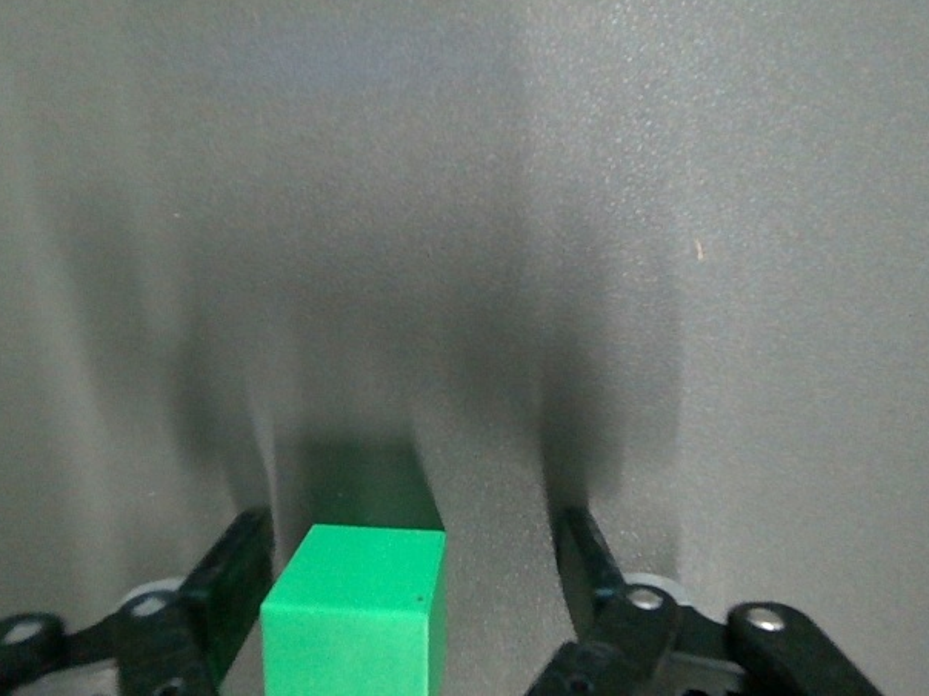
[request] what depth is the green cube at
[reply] The depth is 0.119 m.
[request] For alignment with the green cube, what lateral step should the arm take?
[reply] Roughly 0.008 m to the left.
